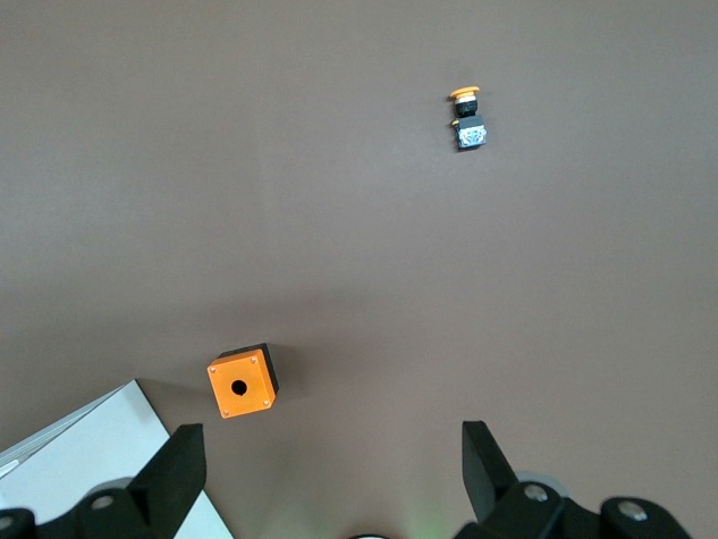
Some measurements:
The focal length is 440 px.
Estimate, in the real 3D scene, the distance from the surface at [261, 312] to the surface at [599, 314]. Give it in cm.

About 50.4 centimeters apart.

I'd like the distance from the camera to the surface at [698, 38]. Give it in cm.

Maybe 59.5 centimeters.

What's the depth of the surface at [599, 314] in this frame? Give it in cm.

Estimated at 64.8 centimeters.

